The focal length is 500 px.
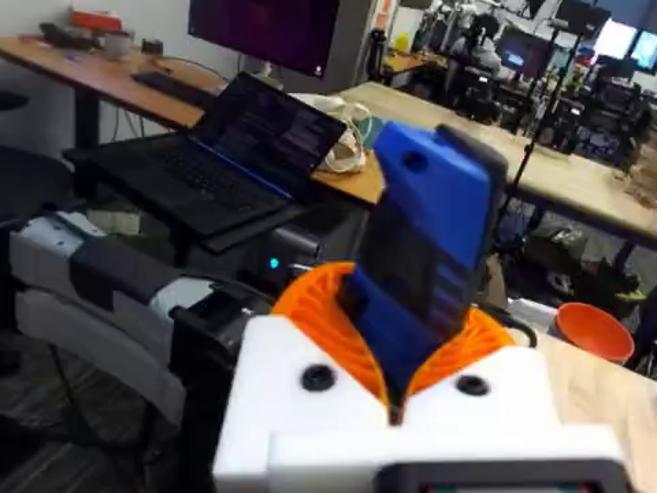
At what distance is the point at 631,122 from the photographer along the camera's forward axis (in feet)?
15.676

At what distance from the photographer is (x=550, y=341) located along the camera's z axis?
85.1 cm

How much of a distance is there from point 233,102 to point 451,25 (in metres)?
3.578

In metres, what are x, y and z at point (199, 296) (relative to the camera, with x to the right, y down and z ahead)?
(-0.107, 0.042, 0.430)

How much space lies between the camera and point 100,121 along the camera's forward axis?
2453 millimetres

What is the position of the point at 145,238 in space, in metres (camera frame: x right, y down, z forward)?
(-0.805, -0.034, 2.315)

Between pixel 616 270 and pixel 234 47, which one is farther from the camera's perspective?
pixel 616 270

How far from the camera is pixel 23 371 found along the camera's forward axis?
167.6 cm

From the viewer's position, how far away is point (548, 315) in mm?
1024

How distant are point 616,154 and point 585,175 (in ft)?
9.561

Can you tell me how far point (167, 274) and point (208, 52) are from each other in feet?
9.089

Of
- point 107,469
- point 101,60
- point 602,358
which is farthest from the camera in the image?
point 101,60

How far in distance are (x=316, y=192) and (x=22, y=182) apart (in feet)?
2.829

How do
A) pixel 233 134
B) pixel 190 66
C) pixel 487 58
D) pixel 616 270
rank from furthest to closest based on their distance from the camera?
pixel 487 58
pixel 616 270
pixel 190 66
pixel 233 134

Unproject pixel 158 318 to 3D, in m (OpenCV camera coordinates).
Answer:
(-0.136, 0.058, 0.419)

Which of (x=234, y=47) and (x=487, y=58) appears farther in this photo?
(x=487, y=58)

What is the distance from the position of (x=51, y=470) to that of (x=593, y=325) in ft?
4.613

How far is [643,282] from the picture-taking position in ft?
10.184

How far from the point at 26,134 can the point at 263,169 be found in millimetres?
1595

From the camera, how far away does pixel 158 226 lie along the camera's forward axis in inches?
94.55

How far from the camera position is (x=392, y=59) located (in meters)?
3.982

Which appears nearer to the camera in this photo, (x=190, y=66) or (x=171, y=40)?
(x=190, y=66)

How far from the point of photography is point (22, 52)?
6.052 ft
